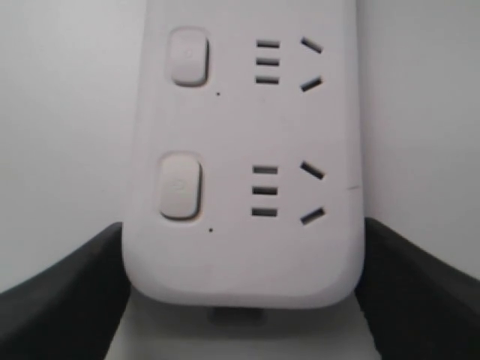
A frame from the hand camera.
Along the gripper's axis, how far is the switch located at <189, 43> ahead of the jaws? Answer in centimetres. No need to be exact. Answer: 2 cm
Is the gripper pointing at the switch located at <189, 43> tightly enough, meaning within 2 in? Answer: no
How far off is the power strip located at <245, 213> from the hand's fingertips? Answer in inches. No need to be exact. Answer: 1 in
